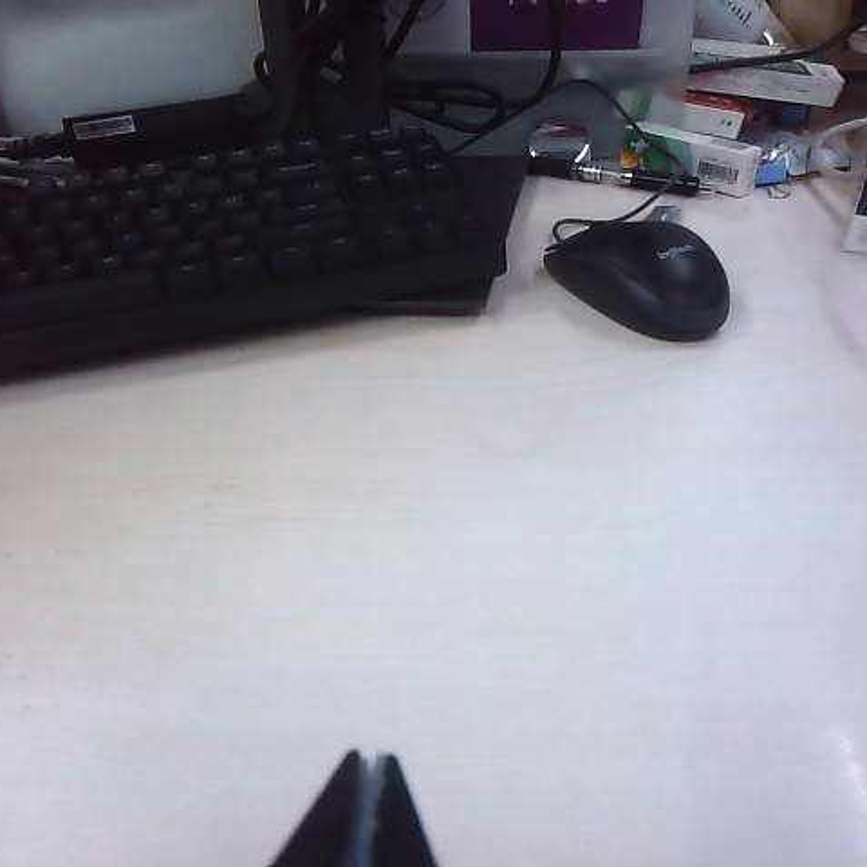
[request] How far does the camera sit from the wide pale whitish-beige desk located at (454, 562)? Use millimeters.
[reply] Estimated at 286 mm.
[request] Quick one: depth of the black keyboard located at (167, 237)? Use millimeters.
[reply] Its depth is about 404 mm.
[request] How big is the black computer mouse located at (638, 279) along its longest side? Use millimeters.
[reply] Probably 89 mm.
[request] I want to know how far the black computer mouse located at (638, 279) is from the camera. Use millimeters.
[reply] 389 mm, roughly.
